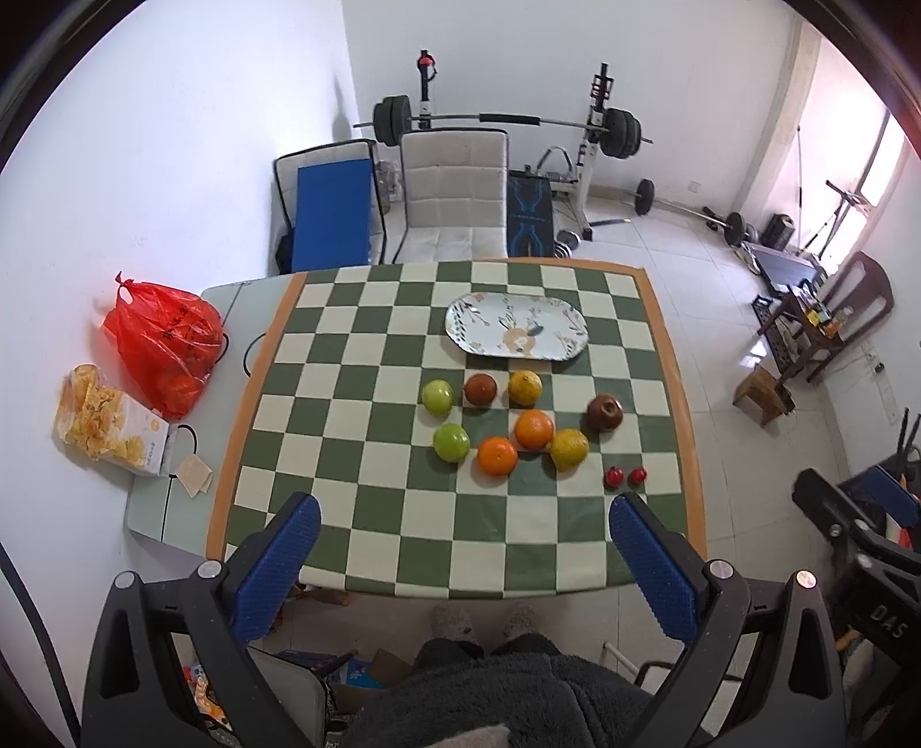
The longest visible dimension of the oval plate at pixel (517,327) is 28.5 centimetres.
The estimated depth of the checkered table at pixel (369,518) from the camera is 52.3 centimetres.
